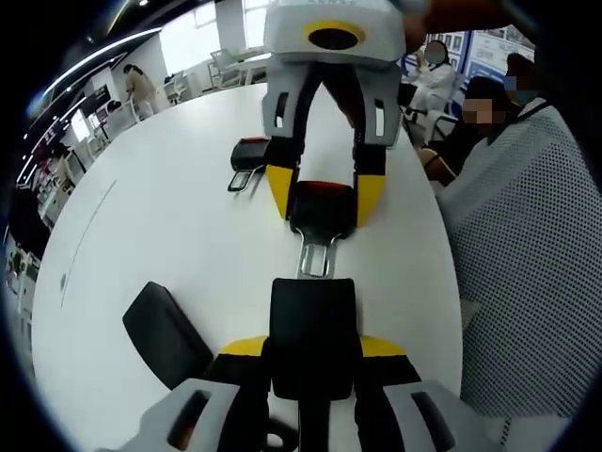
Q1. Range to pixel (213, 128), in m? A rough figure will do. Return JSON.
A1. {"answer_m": 0.30}

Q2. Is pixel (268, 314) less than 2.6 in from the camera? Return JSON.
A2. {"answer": false}

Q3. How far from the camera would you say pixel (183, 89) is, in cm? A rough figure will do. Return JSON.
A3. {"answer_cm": 218}

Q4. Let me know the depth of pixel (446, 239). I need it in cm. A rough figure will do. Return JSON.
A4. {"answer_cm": 17}

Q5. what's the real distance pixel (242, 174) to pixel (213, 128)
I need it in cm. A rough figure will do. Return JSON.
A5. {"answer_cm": 18}

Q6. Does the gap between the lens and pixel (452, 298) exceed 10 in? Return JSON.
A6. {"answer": false}

